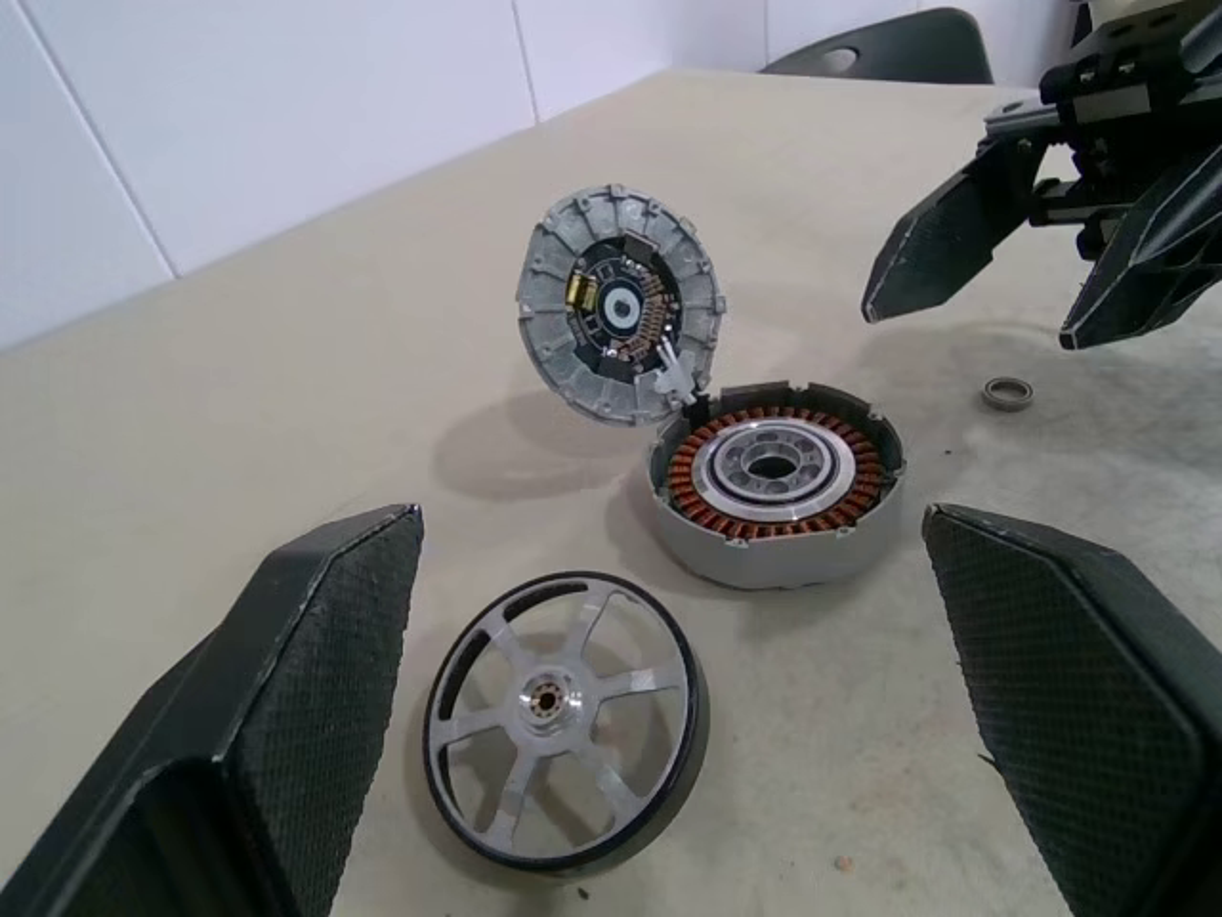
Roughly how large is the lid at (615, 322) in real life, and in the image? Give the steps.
Real size ≈ 8.4 cm
Edge pixels: (595, 418), (644, 196)
Size in pixels = sqrt((644 - 595)^2 + (418 - 196)^2) = 227 px
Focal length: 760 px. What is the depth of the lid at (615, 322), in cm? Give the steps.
Depth = focal length * real size / size in pixels = 760 * 8.4 / 227 = 28.1 cm
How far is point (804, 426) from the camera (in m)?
0.280
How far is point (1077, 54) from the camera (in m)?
0.211
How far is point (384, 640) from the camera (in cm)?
8.8
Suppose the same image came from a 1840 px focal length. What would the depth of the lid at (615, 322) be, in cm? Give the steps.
Depth = focal length * real size / size in pixels = 1840 * 8.4 / 227 = 68.1 cm
